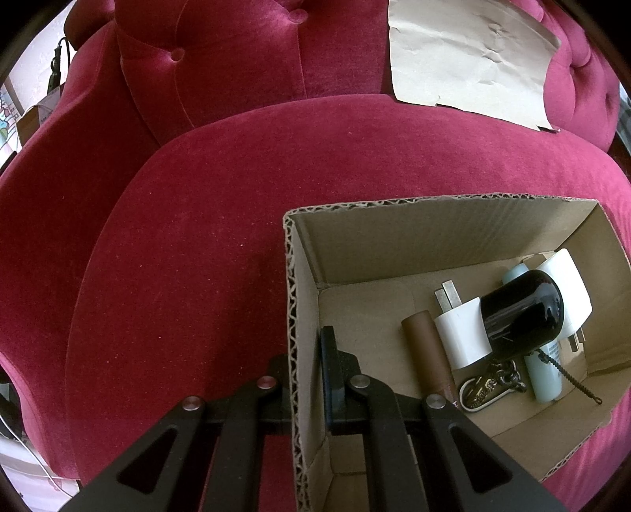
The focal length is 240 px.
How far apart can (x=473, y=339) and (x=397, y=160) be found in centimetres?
15.6

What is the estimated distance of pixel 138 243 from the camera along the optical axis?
0.622 feet

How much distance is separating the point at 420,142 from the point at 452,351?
0.624 ft

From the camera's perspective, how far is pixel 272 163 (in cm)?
20.5

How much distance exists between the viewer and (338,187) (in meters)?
0.178

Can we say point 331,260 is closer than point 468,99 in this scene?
Yes

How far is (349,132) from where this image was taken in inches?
8.33

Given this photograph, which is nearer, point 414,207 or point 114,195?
point 414,207

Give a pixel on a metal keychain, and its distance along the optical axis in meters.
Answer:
(485,388), 0.097 meters

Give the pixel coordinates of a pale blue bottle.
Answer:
(546,374)

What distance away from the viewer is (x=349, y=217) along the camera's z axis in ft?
0.292

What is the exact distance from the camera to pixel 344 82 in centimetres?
26.0

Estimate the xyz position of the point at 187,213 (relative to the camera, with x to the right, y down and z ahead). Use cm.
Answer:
(-11.4, -5.1, 19.4)

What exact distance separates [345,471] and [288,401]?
0.077 metres

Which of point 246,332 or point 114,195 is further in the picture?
point 114,195

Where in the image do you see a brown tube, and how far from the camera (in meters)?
(425, 354), 0.106 meters

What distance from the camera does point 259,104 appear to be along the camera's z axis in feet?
0.936

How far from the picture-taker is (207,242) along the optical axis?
0.173m

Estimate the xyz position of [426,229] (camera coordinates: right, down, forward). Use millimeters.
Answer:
(49, -18, 98)

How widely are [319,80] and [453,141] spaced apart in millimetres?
199

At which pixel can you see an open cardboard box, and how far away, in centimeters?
(434, 209), 8.6 centimeters
